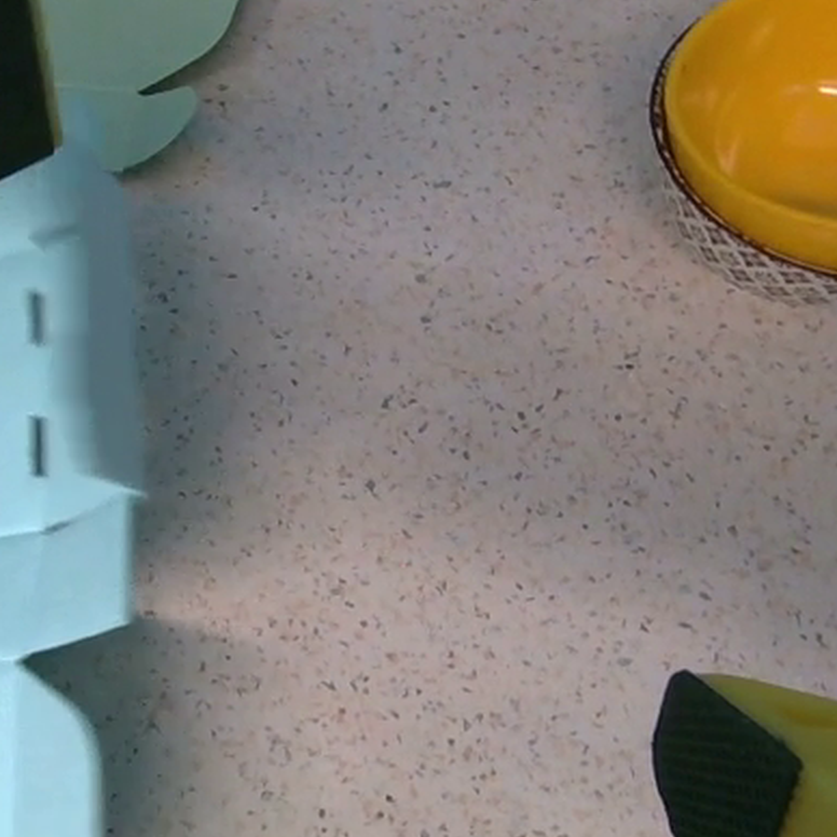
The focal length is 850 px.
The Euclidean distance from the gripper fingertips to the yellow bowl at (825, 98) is 12 in.
